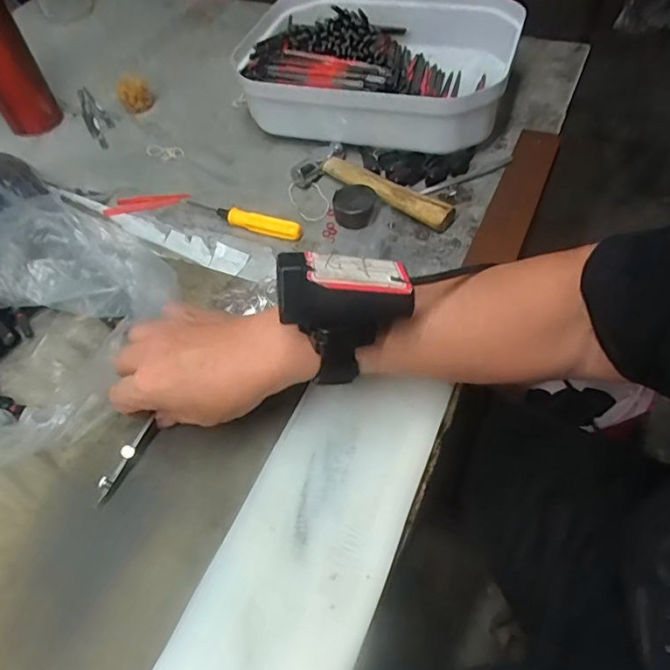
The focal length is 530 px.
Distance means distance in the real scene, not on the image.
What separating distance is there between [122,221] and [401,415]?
1.109ft

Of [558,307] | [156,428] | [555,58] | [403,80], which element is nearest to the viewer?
[558,307]

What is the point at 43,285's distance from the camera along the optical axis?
41.8 cm

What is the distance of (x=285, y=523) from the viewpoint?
0.31 meters

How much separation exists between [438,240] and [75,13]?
696 mm

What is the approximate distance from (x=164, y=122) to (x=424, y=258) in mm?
366

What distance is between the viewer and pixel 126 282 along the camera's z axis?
1.364 ft

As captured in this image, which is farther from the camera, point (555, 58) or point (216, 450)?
point (555, 58)

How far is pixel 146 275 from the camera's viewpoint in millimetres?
415

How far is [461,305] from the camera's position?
11.48 inches

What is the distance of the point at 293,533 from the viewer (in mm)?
309

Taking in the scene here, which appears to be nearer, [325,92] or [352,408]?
[352,408]

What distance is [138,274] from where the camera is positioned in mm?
416

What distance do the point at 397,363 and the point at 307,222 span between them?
21.4 cm

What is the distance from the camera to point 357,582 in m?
0.29

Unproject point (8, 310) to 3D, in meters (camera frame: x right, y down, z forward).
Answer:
(-0.257, -0.020, 0.421)

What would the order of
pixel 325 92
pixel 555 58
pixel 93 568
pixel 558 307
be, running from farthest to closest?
pixel 555 58 > pixel 325 92 > pixel 93 568 > pixel 558 307

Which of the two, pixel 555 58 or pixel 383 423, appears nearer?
pixel 383 423

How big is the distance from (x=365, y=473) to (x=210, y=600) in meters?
0.11

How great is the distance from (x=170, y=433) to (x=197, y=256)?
0.18 m

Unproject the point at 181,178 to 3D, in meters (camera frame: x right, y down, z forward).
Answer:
(-0.157, -0.160, 0.541)

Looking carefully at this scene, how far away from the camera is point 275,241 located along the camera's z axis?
467 millimetres

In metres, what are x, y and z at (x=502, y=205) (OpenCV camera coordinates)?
(0.149, -0.115, 0.461)
